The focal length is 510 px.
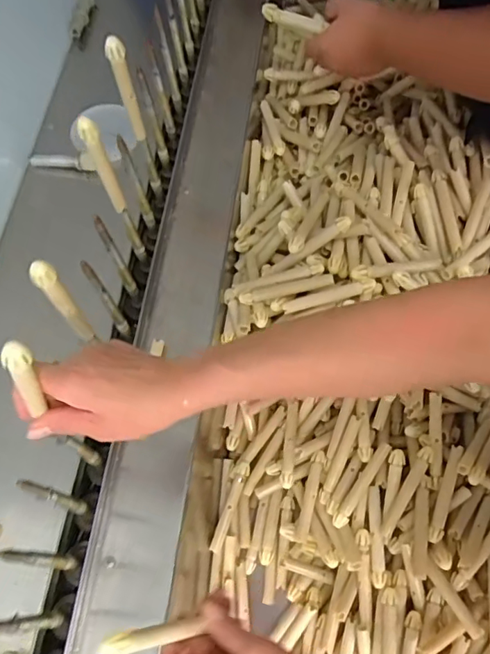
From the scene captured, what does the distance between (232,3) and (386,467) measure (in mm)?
958

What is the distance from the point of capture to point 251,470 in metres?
0.636

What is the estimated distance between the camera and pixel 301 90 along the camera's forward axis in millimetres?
824

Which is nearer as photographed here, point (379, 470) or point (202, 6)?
point (379, 470)

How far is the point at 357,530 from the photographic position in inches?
21.83

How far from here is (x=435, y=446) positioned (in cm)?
56.4

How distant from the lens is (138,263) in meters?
0.660

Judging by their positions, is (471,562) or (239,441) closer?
(471,562)

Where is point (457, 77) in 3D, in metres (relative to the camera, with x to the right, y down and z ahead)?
(0.205, -0.238, 0.509)

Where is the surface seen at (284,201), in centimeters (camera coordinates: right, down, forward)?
(5.4, -16.3, 69.9)

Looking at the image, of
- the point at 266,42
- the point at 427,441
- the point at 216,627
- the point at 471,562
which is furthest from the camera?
the point at 266,42

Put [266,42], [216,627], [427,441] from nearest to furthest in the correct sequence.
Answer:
1. [216,627]
2. [427,441]
3. [266,42]

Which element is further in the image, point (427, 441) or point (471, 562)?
point (427, 441)

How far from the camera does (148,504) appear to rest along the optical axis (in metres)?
0.649

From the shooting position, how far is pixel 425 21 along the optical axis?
1.731 feet

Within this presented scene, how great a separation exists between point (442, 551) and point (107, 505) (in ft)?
1.191

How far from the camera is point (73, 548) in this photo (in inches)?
20.59

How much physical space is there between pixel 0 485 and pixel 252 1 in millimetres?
1001

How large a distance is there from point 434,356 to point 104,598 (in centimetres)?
46.2

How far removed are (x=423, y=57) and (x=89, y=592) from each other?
0.617 metres

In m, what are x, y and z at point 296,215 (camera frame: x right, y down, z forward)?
(0.068, -0.140, 0.675)

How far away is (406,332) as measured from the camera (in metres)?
0.348

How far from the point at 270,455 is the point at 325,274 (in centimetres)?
23.6
